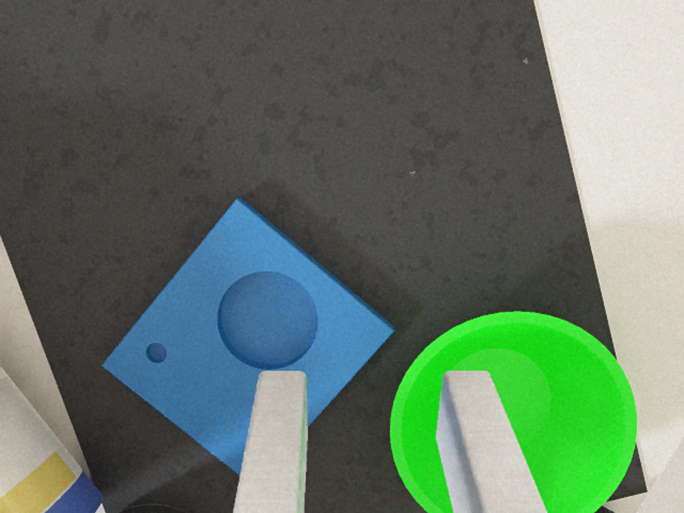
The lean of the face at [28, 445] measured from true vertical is 5°.
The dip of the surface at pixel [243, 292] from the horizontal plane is 0°.
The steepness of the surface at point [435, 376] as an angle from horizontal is 53°.
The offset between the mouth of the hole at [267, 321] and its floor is 0.7 centimeters.
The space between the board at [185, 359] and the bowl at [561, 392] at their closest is 1.9 centimeters.
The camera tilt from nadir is 9°.
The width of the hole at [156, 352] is 0.9 centimeters.
